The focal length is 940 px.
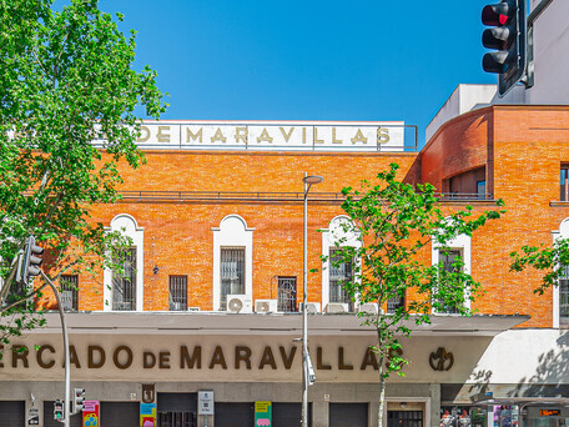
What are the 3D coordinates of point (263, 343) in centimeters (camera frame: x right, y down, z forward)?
(-74, 467, 3372)

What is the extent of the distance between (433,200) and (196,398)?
11.0 metres

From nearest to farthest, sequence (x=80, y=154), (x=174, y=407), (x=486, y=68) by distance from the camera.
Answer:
(x=486, y=68) < (x=80, y=154) < (x=174, y=407)

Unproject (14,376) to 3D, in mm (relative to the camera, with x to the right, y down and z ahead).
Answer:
(-9621, 5817, 32698)

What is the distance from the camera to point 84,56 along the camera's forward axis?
27.5 meters

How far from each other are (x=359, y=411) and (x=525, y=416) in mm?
5796

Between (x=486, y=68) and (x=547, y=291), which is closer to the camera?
(x=486, y=68)

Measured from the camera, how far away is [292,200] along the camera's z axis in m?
35.2

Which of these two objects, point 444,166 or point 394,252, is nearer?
point 394,252

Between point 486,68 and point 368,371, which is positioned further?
point 368,371

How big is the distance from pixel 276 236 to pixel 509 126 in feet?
30.6

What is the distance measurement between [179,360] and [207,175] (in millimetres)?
8010

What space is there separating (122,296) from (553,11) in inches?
1078

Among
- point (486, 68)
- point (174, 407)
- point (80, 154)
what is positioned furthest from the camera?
point (174, 407)

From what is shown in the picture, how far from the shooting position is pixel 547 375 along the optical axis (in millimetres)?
34431

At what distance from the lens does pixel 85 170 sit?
27.6 meters

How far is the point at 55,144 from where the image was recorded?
26445 millimetres

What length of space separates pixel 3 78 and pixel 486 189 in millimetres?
18429

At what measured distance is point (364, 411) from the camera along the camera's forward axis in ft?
113

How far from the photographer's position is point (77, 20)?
1070 inches

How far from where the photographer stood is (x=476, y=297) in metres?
33.5

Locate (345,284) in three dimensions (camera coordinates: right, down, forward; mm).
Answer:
(1932, 2282, 30758)

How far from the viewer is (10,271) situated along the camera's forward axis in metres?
27.0
